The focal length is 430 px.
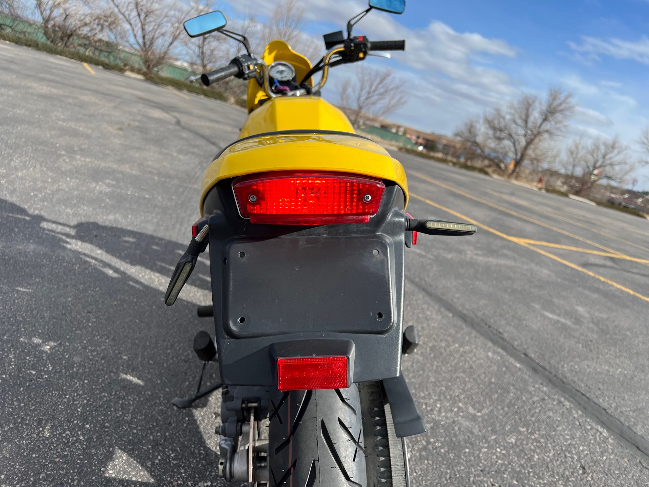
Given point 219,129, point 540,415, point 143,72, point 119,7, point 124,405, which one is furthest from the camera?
point 119,7

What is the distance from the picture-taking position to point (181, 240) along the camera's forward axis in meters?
4.26

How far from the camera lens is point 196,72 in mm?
31625

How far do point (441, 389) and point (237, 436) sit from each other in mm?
1659

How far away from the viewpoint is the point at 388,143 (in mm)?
32062

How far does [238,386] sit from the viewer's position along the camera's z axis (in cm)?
163

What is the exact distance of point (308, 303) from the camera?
1.36 m

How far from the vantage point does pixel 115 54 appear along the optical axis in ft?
81.3

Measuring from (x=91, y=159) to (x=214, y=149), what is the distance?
319 cm

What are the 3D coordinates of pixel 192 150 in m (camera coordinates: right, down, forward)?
(-2.56, -1.80, 8.38)

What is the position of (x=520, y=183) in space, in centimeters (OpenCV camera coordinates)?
(1317, -402, 2906)

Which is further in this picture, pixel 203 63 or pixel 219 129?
pixel 203 63

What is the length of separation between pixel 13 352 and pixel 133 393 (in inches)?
27.2

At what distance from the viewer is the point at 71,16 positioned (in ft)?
60.3

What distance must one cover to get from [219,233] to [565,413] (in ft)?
8.42

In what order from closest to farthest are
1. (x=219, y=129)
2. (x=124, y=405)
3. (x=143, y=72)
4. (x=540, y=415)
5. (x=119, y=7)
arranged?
(x=124, y=405) < (x=540, y=415) < (x=219, y=129) < (x=143, y=72) < (x=119, y=7)

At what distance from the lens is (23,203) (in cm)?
407

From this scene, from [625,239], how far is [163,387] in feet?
39.2

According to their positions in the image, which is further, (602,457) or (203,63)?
(203,63)

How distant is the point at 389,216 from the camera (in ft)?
4.89

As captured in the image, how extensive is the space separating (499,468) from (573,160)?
49919mm

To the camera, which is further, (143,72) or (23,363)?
(143,72)

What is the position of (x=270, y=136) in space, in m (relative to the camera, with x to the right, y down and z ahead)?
(-0.20, -0.39, 1.57)
